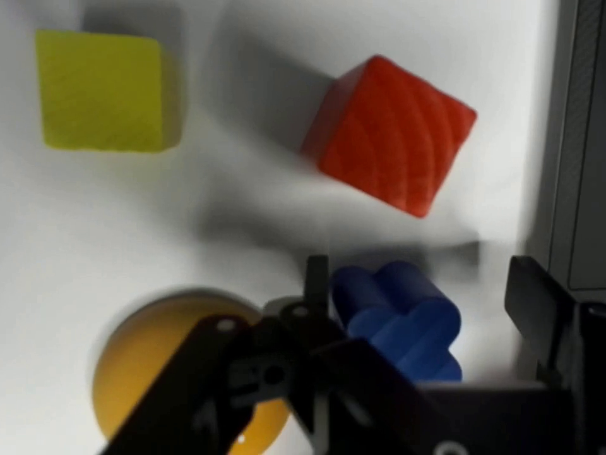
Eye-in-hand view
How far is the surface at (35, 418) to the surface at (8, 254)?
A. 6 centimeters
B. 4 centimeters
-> A. 6 centimeters
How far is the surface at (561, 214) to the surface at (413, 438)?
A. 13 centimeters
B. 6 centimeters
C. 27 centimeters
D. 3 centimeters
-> A. 13 centimeters
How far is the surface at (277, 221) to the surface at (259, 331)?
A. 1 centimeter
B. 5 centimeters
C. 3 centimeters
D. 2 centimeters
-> B. 5 centimeters
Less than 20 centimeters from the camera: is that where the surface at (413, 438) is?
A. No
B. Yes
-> B. Yes
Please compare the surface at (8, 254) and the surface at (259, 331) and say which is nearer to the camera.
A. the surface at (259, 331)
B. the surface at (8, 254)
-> A. the surface at (259, 331)
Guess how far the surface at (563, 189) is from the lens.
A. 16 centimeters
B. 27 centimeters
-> A. 16 centimeters
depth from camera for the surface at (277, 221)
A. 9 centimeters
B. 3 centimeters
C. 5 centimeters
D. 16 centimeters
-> D. 16 centimeters
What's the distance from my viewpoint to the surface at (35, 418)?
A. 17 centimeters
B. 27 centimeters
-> A. 17 centimeters
